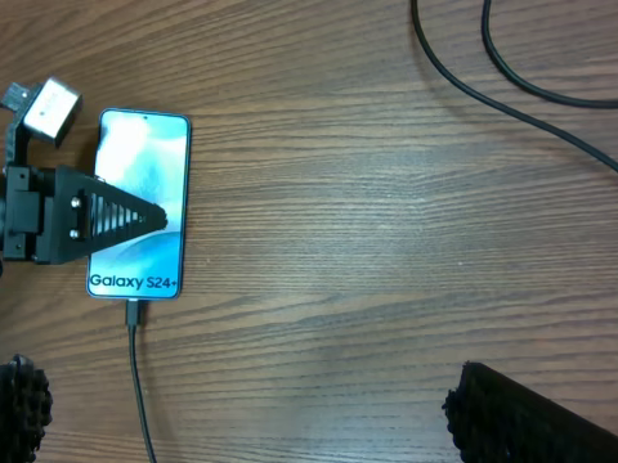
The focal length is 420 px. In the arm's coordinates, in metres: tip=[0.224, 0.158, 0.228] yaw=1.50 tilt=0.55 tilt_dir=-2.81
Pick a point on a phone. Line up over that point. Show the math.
Phone: at (144, 148)
Spot straight below the gripper: (328, 295)
Gap right in the picture ≈ -0.159 m
Gap up in the picture ≈ 0.125 m
Picture right, in the arm's axes = (cos(yaw), sin(yaw)) = (cos(1.50), sin(1.50)) = (0.071, 0.997)
Picture up, in the arm's axes = (-sin(yaw), cos(yaw)) = (-0.997, 0.071)
Move = gap right × picture right + gap up × picture up = -0.159 × (0.071, 0.997) + 0.125 × (-0.997, 0.071) = (-0.136, -0.150) m
Goal = tip + move = (0.224, 0.158) + (-0.136, -0.150) = (0.088, 0.008) m
Length of the move = √((-0.136)² + (-0.150)²) = 0.202 m
Lined up already (within 0.02 m)? 0.202 ≥ 0.02, so no
